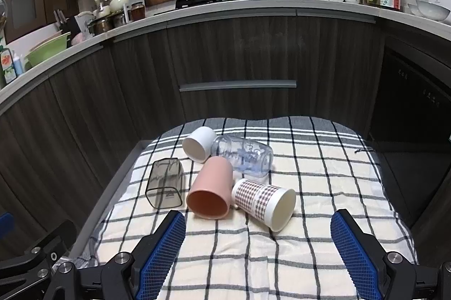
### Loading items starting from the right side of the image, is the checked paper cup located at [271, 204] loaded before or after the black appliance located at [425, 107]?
After.

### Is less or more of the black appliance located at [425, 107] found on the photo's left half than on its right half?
Less.

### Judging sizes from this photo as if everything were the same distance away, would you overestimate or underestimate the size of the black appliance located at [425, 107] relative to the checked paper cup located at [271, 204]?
Underestimate.

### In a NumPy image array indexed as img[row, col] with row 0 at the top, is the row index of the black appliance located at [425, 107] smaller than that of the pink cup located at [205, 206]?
Yes.

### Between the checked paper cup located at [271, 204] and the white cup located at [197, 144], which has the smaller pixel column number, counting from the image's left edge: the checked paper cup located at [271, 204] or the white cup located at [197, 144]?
The white cup.

